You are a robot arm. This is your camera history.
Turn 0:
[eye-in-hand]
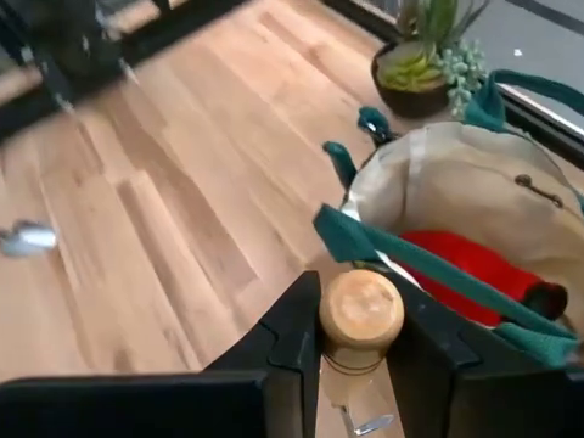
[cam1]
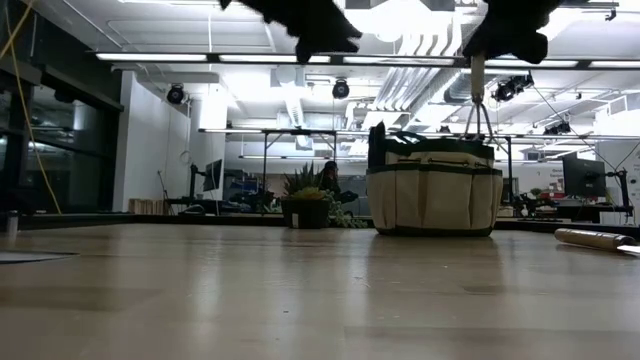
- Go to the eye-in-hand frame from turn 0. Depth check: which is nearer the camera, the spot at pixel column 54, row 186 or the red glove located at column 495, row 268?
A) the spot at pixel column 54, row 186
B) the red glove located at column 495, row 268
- B
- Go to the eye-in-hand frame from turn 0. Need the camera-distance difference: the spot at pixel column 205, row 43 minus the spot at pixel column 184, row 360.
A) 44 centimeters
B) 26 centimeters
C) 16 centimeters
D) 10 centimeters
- B
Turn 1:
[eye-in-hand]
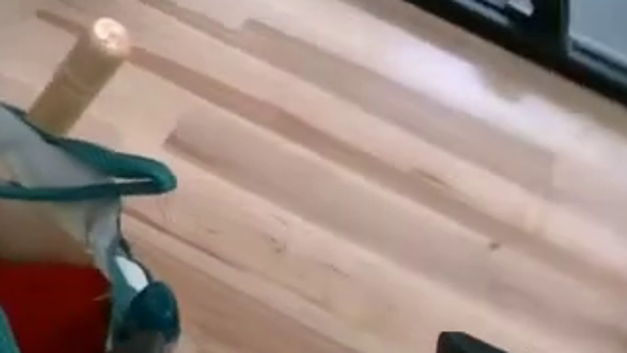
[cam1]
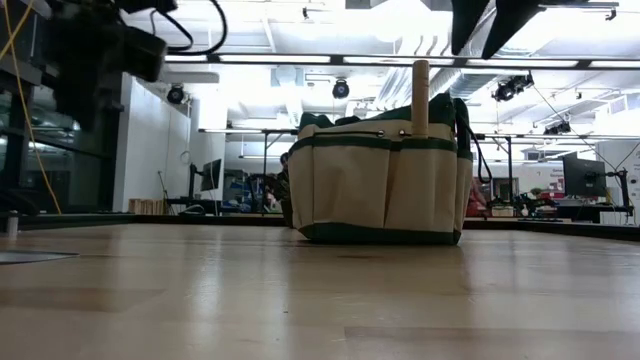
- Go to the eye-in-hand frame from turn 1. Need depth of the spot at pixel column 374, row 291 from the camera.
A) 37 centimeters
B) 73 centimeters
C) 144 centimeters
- A
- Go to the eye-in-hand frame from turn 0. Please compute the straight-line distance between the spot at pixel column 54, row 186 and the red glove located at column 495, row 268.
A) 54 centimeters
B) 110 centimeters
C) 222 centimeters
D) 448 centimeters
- A
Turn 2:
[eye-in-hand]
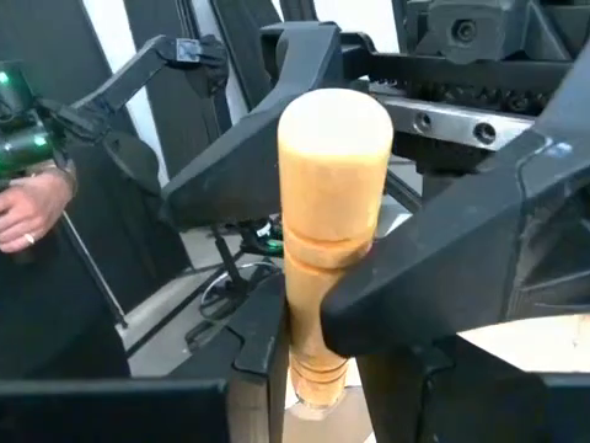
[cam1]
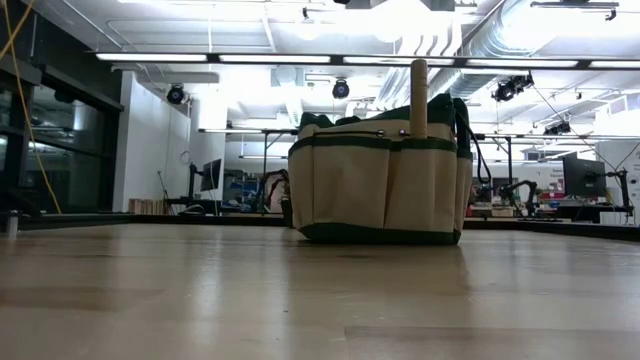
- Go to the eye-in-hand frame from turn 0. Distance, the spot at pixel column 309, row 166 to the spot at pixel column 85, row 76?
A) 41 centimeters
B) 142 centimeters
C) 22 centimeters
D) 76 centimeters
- A
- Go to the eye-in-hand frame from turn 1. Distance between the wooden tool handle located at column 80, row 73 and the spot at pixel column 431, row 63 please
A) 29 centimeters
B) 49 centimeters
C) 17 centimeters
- A
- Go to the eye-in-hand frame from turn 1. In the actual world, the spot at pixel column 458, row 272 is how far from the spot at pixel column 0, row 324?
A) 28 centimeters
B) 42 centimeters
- A
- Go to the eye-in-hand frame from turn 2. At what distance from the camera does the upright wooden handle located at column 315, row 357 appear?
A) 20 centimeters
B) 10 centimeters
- B
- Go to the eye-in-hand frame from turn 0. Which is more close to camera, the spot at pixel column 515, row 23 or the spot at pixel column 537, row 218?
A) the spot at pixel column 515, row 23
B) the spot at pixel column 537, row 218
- B
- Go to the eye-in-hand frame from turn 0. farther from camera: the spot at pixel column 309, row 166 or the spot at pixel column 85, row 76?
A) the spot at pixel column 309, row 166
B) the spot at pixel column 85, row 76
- B
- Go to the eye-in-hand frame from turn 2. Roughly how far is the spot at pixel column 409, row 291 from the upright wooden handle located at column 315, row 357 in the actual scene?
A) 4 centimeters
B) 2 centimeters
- A
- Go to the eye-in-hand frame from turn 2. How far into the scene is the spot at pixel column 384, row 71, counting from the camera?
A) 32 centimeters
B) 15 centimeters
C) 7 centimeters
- B
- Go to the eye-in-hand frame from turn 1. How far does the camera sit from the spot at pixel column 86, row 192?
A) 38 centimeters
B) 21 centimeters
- B
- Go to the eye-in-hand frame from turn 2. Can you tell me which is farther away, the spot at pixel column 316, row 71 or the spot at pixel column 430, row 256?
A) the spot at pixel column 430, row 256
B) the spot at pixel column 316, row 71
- B
